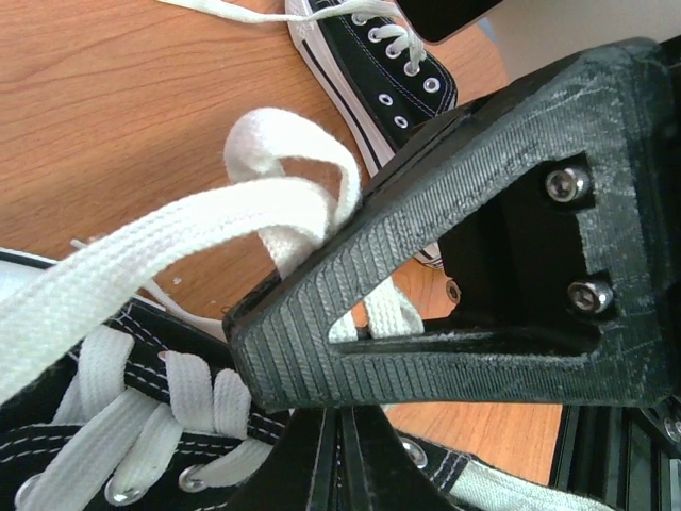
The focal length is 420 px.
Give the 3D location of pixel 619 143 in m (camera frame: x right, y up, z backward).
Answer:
(0.046, 0.019, -0.067)

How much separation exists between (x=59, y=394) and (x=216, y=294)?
81 millimetres

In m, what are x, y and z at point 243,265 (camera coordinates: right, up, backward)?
(-0.042, -0.004, -0.187)

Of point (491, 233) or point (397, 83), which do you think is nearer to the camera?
point (491, 233)

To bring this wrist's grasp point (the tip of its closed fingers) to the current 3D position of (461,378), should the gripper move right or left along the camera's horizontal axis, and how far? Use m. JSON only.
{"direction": "right", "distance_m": 0.021}

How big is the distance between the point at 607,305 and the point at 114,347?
0.10m

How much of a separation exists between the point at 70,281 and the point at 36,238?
126mm

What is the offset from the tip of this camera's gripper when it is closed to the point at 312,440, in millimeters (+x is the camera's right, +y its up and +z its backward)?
(-5, 5, 28)

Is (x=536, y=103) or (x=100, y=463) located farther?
(x=100, y=463)

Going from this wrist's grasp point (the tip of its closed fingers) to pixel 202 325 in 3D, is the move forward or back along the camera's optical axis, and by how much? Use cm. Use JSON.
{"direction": "forward", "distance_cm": 5.6}

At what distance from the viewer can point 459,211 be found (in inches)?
2.66

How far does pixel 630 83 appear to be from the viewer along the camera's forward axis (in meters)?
0.07

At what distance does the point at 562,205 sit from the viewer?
0.07 meters

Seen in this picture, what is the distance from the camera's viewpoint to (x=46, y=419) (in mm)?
94

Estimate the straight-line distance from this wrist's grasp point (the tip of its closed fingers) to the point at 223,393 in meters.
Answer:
0.03

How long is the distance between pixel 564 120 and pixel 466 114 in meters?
0.02

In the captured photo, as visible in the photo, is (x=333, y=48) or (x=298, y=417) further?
(x=333, y=48)

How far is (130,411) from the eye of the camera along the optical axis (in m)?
0.10

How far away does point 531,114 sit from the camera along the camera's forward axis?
66 millimetres

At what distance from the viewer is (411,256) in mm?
68

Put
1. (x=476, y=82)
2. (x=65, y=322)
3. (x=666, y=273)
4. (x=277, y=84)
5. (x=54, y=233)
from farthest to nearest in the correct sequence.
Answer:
(x=476, y=82) → (x=277, y=84) → (x=54, y=233) → (x=666, y=273) → (x=65, y=322)

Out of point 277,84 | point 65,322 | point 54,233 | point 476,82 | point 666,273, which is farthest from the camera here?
point 476,82

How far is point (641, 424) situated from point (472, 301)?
10.68 inches

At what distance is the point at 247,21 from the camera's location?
0.857 feet

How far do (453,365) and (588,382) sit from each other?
0.03 meters

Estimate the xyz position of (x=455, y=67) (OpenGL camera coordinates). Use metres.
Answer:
(0.118, 0.188, -0.410)

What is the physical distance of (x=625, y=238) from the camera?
0.228 feet
